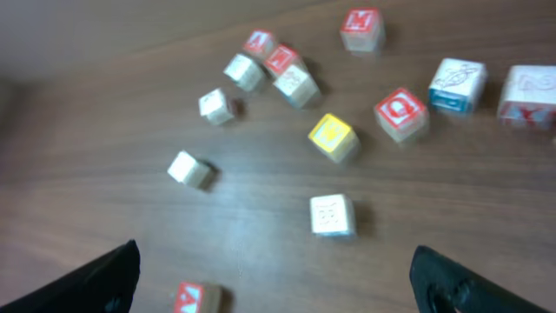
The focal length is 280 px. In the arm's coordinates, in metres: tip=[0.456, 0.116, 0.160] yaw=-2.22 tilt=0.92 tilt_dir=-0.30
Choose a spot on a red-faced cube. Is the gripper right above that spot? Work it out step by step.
Red-faced cube: at (402, 113)
Going straight down, the gripper lands at: (357, 271)
Gap right in the picture: about 0.054 m
Gap up in the picture: about 0.123 m
Picture right, in the arm's axes = (cos(yaw), sin(yaw)) = (cos(-2.22), sin(-2.22)) = (-0.605, -0.797)
Picture up, in the arm's axes = (-sin(yaw), cos(yaw)) = (0.797, -0.605)
Move = gap right * picture right + gap up * picture up = 0.054 * (-0.605, -0.797) + 0.123 * (0.797, -0.605) = (0.065, -0.117) m
Goal = tip + move = (0.456, 0.116) + (0.065, -0.117) = (0.521, -0.001) m
Distance to move = sqrt(0.065^2 + (-0.117)^2) = 0.134 m
Lined up (within 0.02 m)? 0.134 >= 0.02, so no
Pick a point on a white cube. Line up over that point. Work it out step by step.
White cube: at (333, 214)
Going straight down, the gripper lands at: (357, 271)
Gap right in the picture: about -0.011 m
Gap up in the picture: about 0.043 m
Picture right, in the arm's axes = (cos(yaw), sin(yaw)) = (cos(-2.22), sin(-2.22)) = (-0.605, -0.797)
Picture up, in the arm's axes = (-sin(yaw), cos(yaw)) = (0.797, -0.605)
Move = gap right * picture right + gap up * picture up = -0.011 * (-0.605, -0.797) + 0.043 * (0.797, -0.605) = (0.041, -0.017) m
Goal = tip + move = (0.456, 0.116) + (0.041, -0.017) = (0.497, 0.099) m
Distance to move = sqrt(0.041^2 + (-0.017)^2) = 0.044 m
Lined up before moving (within 0.02 m)? 0.044 >= 0.02, so no
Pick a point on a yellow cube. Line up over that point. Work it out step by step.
Yellow cube: at (333, 136)
Going straight down, the gripper lands at: (357, 271)
Gap right in the picture: about -0.006 m
Gap up in the picture: about 0.114 m
Picture right, in the arm's axes = (cos(yaw), sin(yaw)) = (cos(-2.22), sin(-2.22)) = (-0.605, -0.797)
Picture up, in the arm's axes = (-sin(yaw), cos(yaw)) = (0.797, -0.605)
Move = gap right * picture right + gap up * picture up = -0.006 * (-0.605, -0.797) + 0.114 * (0.797, -0.605) = (0.094, -0.064) m
Goal = tip + move = (0.456, 0.116) + (0.094, -0.064) = (0.550, 0.052) m
Distance to move = sqrt(0.094^2 + (-0.064)^2) = 0.114 m
Lined up before moving (within 0.02 m)? 0.114 >= 0.02, so no
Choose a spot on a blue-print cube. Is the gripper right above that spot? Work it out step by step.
Blue-print cube: at (456, 87)
Going straight down, the gripper lands at: (357, 271)
Gap right in the picture: about 0.096 m
Gap up in the picture: about 0.136 m
Picture right, in the arm's axes = (cos(yaw), sin(yaw)) = (cos(-2.22), sin(-2.22)) = (-0.605, -0.797)
Picture up, in the arm's axes = (-sin(yaw), cos(yaw)) = (0.797, -0.605)
Move = gap right * picture right + gap up * picture up = 0.096 * (-0.605, -0.797) + 0.136 * (0.797, -0.605) = (0.050, -0.159) m
Goal = tip + move = (0.456, 0.116) + (0.050, -0.159) = (0.506, -0.043) m
Distance to move = sqrt(0.050^2 + (-0.159)^2) = 0.167 m
Lined up (within 0.02 m)? 0.167 >= 0.02, so no
